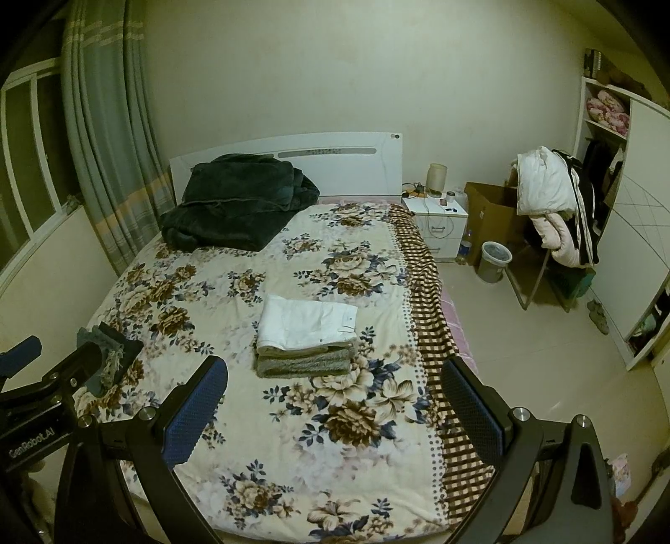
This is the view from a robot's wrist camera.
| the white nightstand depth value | 1.60 metres. |
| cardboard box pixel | (490, 217) |
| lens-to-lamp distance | 1.64 metres. |
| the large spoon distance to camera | Not visible. |
